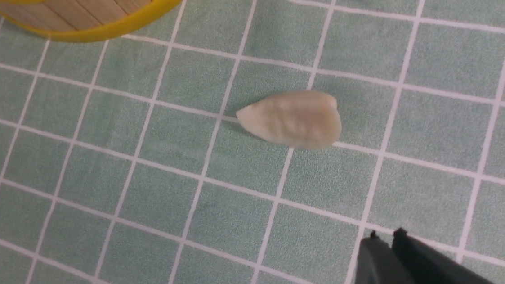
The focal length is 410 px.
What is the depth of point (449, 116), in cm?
22.1
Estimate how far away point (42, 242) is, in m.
0.28
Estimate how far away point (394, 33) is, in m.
0.24
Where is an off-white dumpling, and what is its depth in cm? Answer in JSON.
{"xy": [294, 119], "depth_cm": 22.4}
